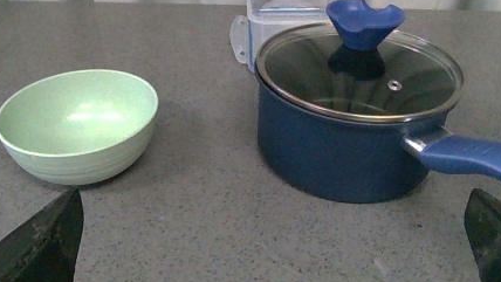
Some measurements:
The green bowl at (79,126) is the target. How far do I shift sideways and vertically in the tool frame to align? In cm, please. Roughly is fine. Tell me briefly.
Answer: Go 15 cm left and 18 cm down.
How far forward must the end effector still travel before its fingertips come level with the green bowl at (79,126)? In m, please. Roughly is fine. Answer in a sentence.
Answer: In the gripper's forward direction, the gap from the tips to the green bowl at (79,126) measures 0.30 m.
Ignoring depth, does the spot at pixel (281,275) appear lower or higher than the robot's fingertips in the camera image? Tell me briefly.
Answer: The spot at pixel (281,275) is lower in the camera image.
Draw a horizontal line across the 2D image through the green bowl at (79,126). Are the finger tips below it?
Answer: Yes.
